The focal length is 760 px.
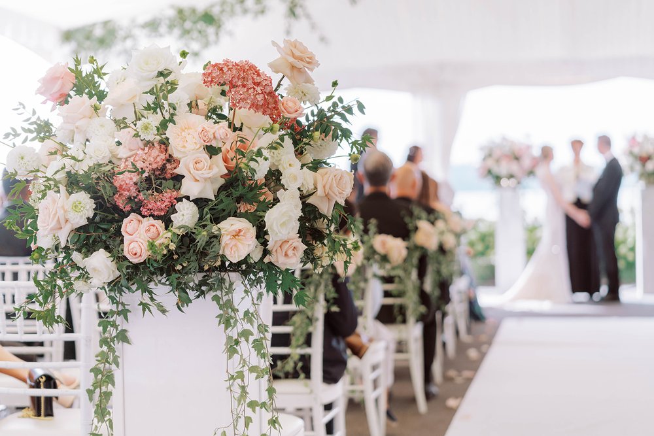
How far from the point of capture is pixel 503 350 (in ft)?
19.1

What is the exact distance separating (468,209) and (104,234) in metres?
9.37

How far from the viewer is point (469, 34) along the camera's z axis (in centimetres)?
763

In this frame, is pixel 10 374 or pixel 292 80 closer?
pixel 292 80

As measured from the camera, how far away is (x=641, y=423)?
3699 millimetres

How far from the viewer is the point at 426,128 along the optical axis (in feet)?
27.0

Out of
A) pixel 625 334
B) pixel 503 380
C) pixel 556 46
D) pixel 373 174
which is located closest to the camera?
pixel 373 174

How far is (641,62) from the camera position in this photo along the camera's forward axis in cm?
781

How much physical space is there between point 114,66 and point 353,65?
239cm

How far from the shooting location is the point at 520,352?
5.74 meters

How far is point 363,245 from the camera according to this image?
3676 millimetres

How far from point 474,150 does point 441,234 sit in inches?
209

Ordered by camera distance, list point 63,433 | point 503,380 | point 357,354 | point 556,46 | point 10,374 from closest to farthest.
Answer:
point 63,433, point 10,374, point 357,354, point 503,380, point 556,46

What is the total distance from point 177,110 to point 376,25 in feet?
21.2

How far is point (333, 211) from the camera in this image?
165 centimetres

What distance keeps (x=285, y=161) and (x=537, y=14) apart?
671 centimetres

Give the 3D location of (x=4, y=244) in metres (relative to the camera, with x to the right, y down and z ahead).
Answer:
(-1.50, 0.12, 3.55)

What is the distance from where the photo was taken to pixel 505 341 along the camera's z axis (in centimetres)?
623

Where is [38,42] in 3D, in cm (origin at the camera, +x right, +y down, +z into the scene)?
(-225, -137, 598)

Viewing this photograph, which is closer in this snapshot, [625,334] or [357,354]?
[357,354]

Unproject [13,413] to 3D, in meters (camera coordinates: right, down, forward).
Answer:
(-0.87, 0.54, 2.11)

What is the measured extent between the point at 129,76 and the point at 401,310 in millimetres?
2830

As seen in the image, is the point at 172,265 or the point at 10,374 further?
the point at 10,374
